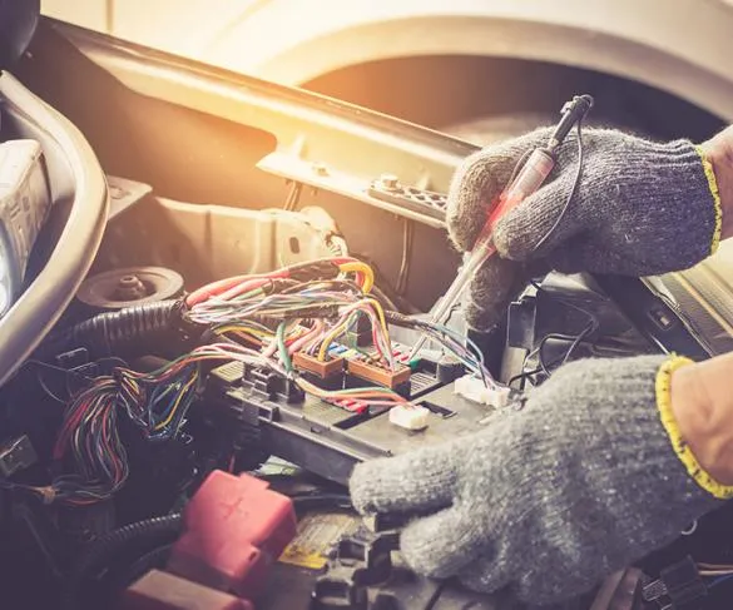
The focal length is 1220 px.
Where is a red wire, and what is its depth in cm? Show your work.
Position in the image: (246, 278)
Opposite edges: (186, 298), (357, 259)
Size in the image = √((357 - 186)² + (298 - 259)²) = 175 px
True size ≈ 11.9 cm
Depth = focal length · true size / size in the image = 1220 · 11.9 / 175 = 83.0 cm
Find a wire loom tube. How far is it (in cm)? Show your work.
Position in the image: (115, 330)
Opposite edges: (39, 351), (178, 312)
Size in the image = √((178 - 39)² + (351 - 312)²) = 144 px
True size ≈ 9.4 cm
Depth = focal length · true size / size in the image = 1220 · 9.4 / 144 = 79.6 cm
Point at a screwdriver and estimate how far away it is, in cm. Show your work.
Position in the image: (506, 203)
Opposite edges: (409, 358), (584, 95)
Size in the image = √((584 - 409)² + (358 - 95)²) = 316 px
True size ≈ 21.0 cm
Depth = focal length · true size / size in the image = 1220 · 21.0 / 316 = 81.1 cm
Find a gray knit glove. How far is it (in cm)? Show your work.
Position in the image: (545, 486)
Opposite edges: (360, 511), (673, 451)
Size in the image = √((673 - 360)² + (511 - 451)²) = 319 px
True size ≈ 16.7 cm
Depth = focal length · true size / size in the image = 1220 · 16.7 / 319 = 63.9 cm
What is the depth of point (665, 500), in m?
0.633
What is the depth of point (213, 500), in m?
0.665
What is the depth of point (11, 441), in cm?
71.3
